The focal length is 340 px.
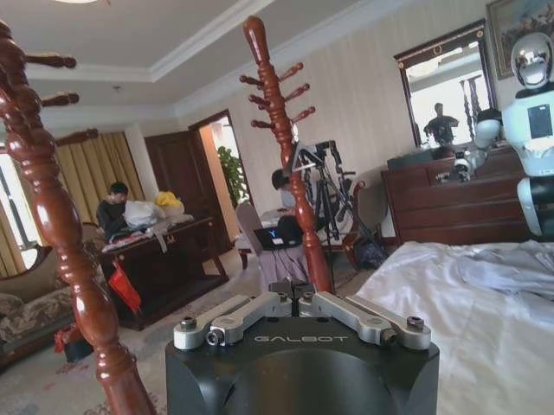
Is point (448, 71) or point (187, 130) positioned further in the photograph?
point (187, 130)

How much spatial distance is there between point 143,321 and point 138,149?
2705mm

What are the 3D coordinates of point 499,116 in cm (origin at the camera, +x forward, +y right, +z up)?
(159.5, 107.5, 44.6)

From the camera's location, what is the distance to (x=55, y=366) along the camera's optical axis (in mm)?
2777

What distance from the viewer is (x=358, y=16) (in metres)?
3.335

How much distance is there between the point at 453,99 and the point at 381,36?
930 mm

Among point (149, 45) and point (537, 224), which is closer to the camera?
point (537, 224)

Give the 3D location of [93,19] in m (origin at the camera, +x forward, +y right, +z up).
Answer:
(2.591, -1.381, 1.474)

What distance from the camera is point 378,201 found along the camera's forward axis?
3304 mm

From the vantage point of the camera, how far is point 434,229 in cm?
297.1

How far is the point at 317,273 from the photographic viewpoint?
4.950 feet

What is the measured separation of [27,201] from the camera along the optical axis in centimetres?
419.1

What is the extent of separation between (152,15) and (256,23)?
185.6cm

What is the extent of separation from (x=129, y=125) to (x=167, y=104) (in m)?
0.664

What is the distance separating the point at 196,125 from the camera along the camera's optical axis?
5134 millimetres

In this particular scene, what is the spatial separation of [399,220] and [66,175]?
160.81 inches

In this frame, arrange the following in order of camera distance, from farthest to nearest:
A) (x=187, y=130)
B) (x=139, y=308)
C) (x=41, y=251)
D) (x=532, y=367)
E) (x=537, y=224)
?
(x=187, y=130) → (x=41, y=251) → (x=139, y=308) → (x=537, y=224) → (x=532, y=367)

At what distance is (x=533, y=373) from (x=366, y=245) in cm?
275.5

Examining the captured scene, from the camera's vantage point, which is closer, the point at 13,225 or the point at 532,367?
the point at 532,367

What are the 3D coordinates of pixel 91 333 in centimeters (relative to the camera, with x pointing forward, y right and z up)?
(74.8, -40.4, -27.5)

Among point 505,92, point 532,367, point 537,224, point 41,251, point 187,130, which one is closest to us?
point 532,367

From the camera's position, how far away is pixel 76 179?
14.724ft

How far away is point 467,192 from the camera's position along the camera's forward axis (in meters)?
2.741
